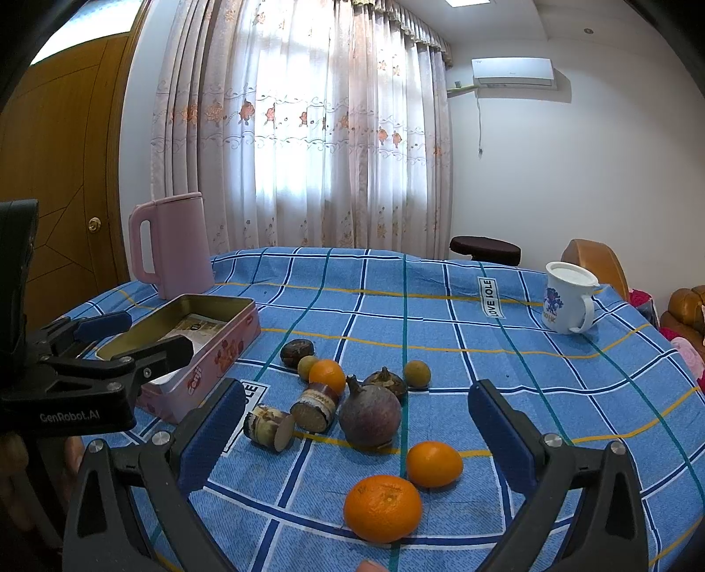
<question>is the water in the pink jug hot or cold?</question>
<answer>can't tell from the photo</answer>
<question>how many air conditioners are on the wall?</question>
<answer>There is one air conditioner on the wall.</answer>
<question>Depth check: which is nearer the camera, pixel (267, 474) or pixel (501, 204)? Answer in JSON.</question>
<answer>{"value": "pixel (267, 474)"}</answer>
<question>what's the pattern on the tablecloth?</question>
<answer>plaid grid of white, navy, yellow and green lines on blue</answer>
